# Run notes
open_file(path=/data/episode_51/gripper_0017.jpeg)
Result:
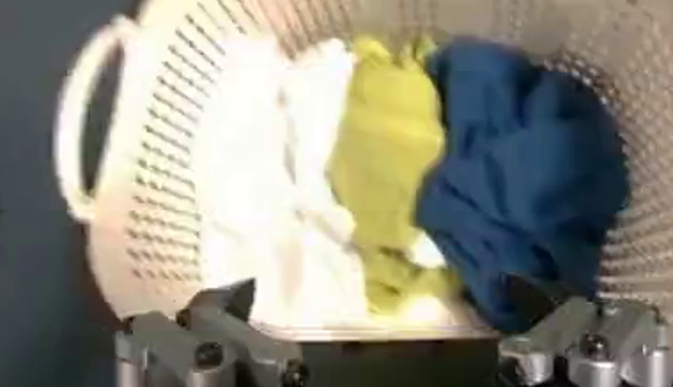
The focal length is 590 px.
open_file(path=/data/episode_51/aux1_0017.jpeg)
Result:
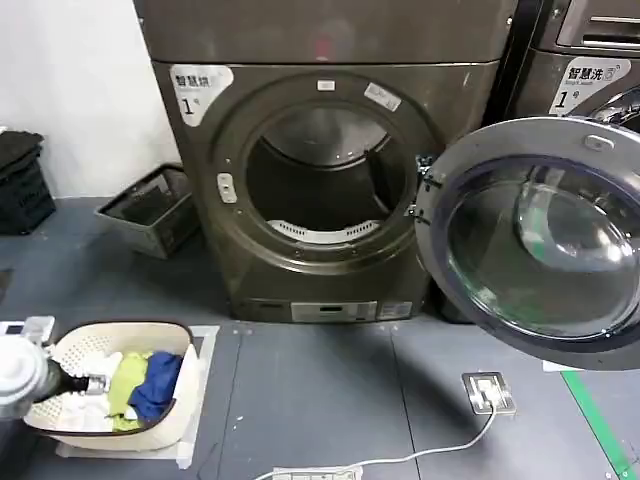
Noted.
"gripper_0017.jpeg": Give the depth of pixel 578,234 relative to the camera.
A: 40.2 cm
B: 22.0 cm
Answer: A
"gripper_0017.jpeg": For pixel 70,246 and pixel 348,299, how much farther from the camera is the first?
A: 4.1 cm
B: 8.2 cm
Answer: B
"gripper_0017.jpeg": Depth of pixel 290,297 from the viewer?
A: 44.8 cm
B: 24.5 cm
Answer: A
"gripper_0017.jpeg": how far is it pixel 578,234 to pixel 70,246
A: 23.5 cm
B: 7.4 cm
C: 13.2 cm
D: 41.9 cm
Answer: D
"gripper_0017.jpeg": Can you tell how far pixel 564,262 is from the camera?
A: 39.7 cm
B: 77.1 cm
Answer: A
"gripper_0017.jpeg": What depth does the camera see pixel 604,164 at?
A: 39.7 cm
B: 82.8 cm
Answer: A
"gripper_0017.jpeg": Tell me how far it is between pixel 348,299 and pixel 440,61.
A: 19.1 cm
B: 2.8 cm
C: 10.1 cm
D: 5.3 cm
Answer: A
